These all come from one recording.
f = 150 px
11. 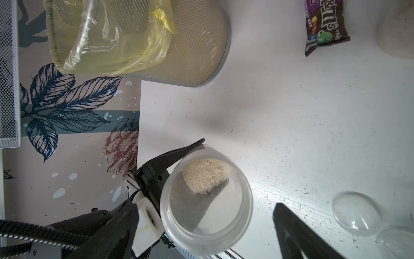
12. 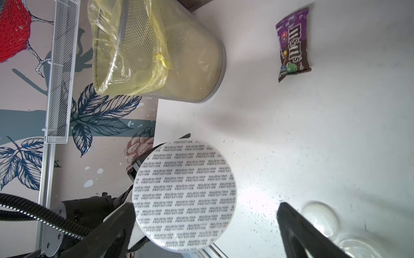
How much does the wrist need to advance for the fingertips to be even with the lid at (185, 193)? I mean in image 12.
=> 1.9 cm
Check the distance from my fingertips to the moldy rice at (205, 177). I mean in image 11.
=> 10.0 cm
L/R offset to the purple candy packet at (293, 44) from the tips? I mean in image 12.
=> right: 16.9 cm
